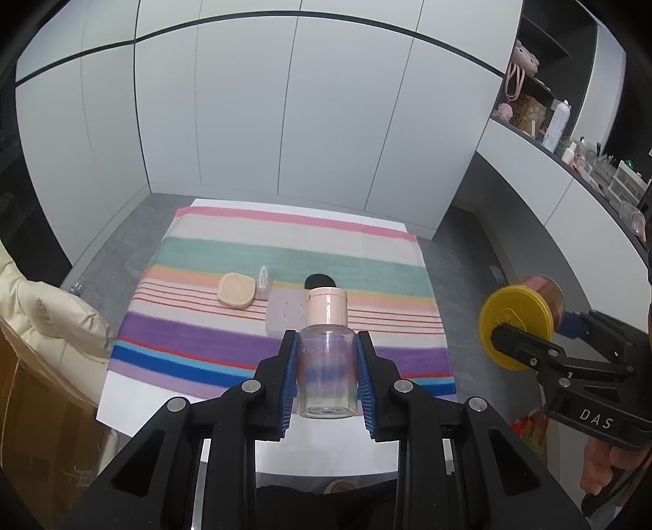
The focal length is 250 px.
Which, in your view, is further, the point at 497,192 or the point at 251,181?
the point at 497,192

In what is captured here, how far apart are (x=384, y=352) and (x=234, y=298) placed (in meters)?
0.251

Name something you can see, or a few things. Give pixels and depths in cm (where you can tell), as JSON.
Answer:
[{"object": "striped cloth", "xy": [203, 334], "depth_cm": 34.2}, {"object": "small clear container", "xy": [263, 281]}, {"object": "peach powder puff", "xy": [236, 290], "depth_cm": 38.6}, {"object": "cream padded jacket", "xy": [49, 310]}, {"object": "clear plastic bottle", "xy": [324, 363]}, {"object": "grey flat case", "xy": [287, 312], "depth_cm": 36.6}]

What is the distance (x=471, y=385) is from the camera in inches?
32.14

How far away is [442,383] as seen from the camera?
0.346 m

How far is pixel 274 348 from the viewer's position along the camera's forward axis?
1.151 feet

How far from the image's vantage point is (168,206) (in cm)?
123.0

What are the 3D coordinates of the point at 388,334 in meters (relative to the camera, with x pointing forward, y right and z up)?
(0.397, 0.106, -0.097)

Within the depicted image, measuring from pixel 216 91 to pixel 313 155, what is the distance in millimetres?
581

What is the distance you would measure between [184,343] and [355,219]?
1.507 ft

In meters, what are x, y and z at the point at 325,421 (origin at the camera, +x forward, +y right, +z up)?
(0.292, 0.002, -0.194)

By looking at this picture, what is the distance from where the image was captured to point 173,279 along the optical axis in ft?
1.293

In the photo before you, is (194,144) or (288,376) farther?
(194,144)

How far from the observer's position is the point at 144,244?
1018 millimetres

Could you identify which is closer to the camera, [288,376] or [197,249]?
[288,376]

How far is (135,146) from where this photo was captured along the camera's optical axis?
996mm

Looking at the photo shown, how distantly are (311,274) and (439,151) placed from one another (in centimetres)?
96.4

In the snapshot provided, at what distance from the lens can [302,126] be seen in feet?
3.217
